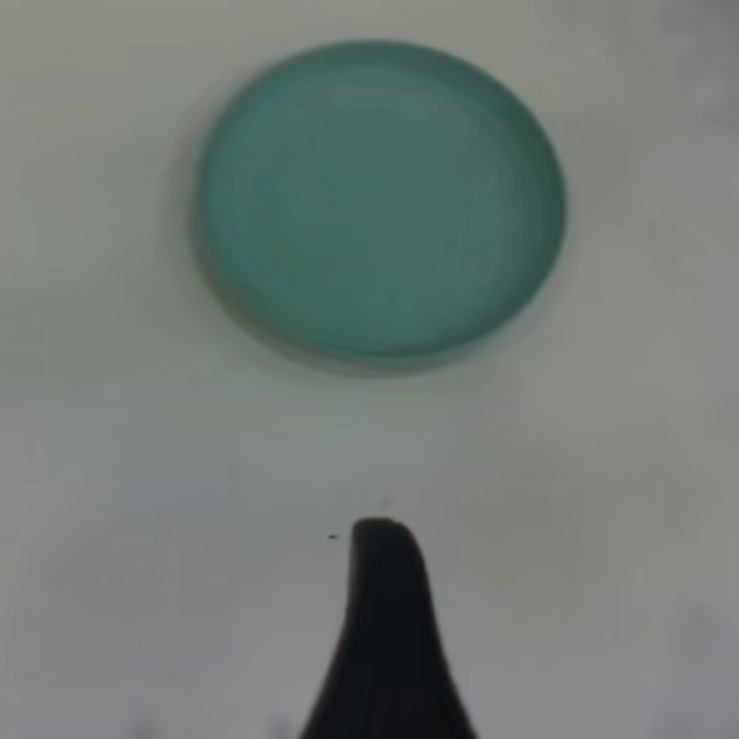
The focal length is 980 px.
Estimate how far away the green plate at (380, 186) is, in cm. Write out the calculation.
Physical size ≈ 19.7 cm
Opposite edges: (197, 203), (565, 203)
Apparent size = 565 - 197 = 368 px
Distance from the camera = focal length × physical size / apparent size = 980 × 19.7 / 368 = 52.5 cm
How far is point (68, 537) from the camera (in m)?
0.47
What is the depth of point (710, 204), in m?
0.55
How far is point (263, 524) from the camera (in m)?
0.48
